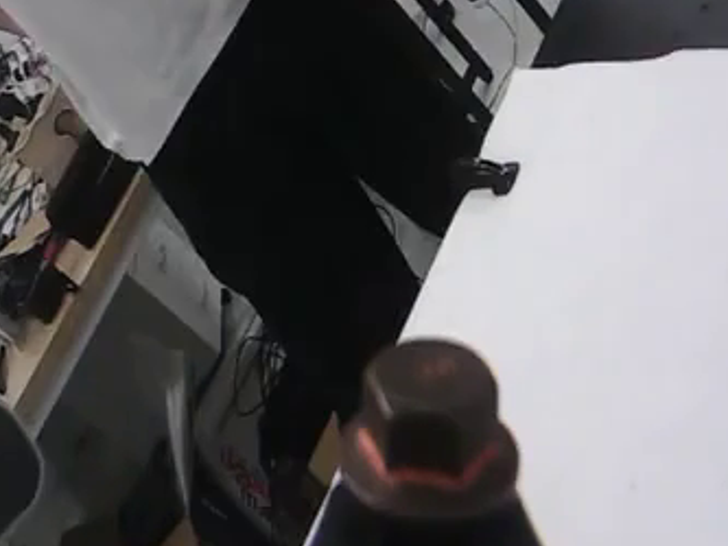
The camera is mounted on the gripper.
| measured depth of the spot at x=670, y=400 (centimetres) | 49.4 |
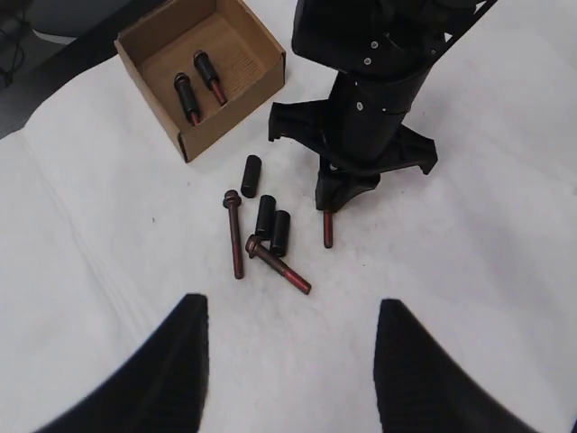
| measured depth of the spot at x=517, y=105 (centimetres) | 45.1 |
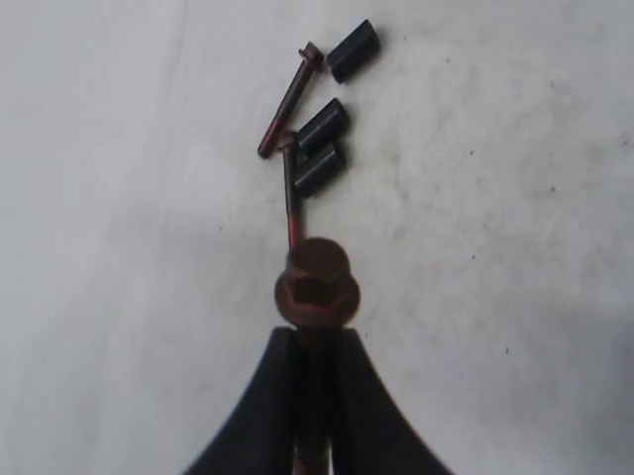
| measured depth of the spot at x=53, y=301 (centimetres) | 41.4 |
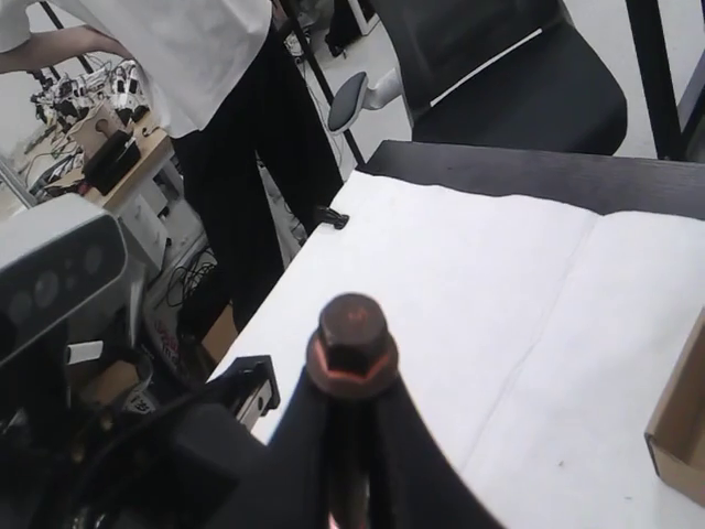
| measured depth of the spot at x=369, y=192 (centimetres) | 72.6 |
